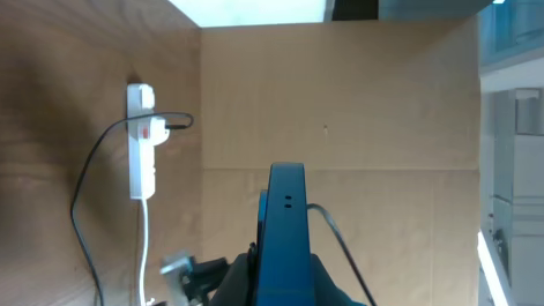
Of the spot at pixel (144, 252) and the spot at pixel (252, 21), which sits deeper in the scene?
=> spot at pixel (252, 21)
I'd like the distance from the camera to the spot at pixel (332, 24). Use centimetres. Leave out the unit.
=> 101.2
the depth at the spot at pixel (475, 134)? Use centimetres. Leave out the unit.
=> 96.6
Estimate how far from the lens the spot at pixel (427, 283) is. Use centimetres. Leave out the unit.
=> 100.8
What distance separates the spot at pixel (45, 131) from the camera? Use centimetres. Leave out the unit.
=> 45.7
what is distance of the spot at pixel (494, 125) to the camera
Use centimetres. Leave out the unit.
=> 326.7
